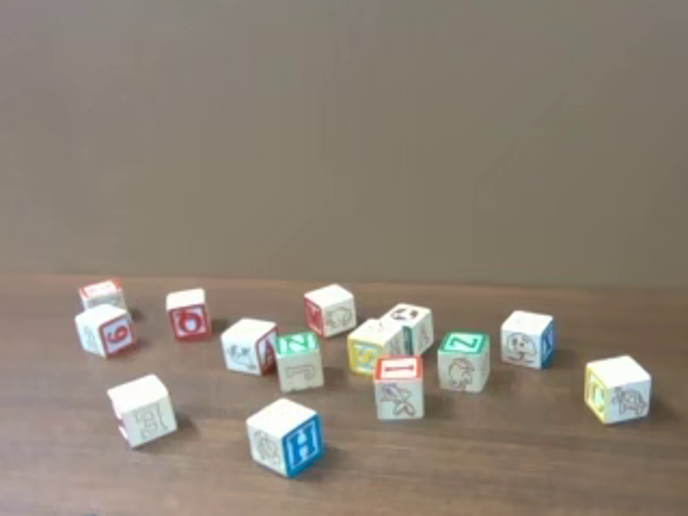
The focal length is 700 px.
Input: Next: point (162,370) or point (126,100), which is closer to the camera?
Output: Point (162,370)
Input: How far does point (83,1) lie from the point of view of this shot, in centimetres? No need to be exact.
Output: ~65 cm
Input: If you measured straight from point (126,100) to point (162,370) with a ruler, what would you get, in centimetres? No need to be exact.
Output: ~26 cm
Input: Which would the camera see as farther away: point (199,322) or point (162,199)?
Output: Point (162,199)
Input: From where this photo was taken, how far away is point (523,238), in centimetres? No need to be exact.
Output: ~60 cm
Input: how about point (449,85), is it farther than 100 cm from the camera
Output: Nope
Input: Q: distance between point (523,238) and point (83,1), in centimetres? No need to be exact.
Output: ~43 cm
